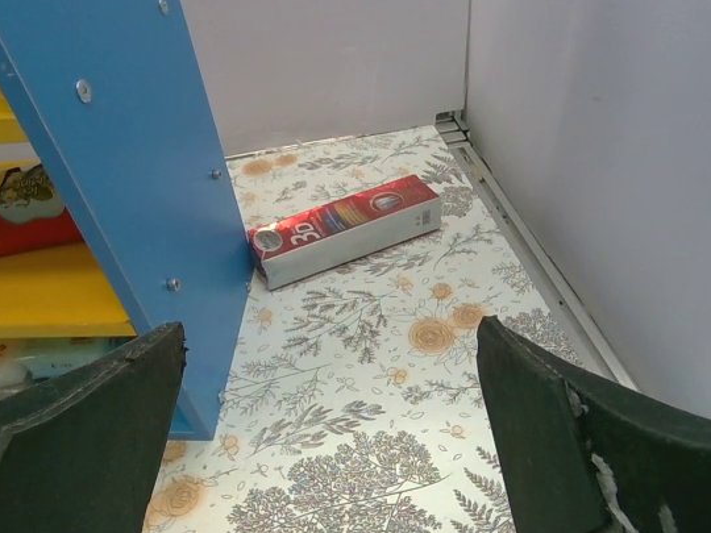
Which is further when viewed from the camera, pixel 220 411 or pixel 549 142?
pixel 549 142

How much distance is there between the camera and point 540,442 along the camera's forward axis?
0.346 feet

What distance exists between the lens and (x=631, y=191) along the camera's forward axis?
0.411 m

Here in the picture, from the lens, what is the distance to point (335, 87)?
0.698 metres

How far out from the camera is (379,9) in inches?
25.22

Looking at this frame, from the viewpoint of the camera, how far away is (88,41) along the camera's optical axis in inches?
9.45

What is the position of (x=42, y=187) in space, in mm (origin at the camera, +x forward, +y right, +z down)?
(341, -212, -54)

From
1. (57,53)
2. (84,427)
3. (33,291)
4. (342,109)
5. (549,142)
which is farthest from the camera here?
(342,109)

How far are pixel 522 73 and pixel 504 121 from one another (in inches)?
2.78

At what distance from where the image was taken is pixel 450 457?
0.378 meters

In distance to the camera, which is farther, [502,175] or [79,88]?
[502,175]

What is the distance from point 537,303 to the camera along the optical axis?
47.8cm

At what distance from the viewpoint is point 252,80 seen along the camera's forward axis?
2.198ft

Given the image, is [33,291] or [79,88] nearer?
[79,88]

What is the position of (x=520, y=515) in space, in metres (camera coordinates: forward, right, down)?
(0.116, 0.037, 0.055)

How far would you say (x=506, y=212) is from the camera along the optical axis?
598mm

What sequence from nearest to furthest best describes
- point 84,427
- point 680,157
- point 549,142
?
point 84,427
point 680,157
point 549,142

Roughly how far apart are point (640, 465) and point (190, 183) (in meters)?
0.338

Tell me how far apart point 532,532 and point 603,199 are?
400mm

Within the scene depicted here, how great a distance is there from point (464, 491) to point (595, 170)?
0.949 feet

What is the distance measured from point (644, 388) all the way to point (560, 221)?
182mm

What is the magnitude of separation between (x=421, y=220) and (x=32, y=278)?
1.170 ft

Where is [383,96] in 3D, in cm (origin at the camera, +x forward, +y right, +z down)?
(72.0, 3.9, -23.6)
